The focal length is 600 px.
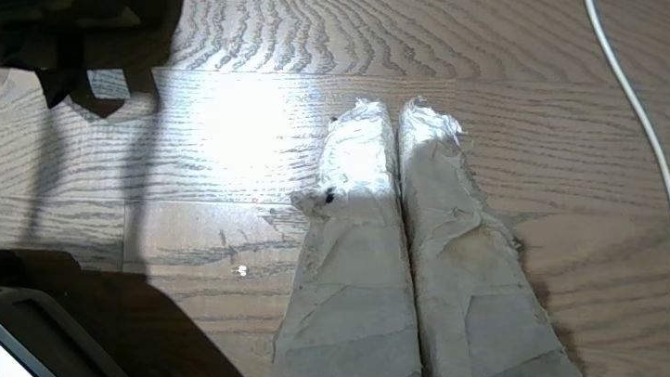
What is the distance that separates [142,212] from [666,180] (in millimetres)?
527

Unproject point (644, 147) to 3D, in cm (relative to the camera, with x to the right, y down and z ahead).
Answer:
(30.9, -4.1, 59.1)

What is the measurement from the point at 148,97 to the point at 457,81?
12.39 inches

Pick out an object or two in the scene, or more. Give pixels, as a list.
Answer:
- white cable [635,100]

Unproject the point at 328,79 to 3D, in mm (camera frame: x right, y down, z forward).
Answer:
(-7, -111, 607)

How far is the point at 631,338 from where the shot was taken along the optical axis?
23.54 inches

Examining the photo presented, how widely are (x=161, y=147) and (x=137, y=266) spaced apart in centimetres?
12.3

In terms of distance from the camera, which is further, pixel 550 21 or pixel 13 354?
pixel 550 21

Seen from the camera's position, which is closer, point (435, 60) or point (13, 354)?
point (13, 354)

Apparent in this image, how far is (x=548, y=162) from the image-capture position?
0.596 m

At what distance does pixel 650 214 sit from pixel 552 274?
0.115 metres

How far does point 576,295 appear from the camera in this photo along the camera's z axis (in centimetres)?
59.8

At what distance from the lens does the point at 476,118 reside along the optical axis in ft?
1.971

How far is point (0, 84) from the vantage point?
24.03 inches

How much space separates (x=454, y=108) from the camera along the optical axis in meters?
0.603

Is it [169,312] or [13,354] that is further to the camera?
[169,312]

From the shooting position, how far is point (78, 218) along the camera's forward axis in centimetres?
61.3

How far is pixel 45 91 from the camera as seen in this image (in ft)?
1.803
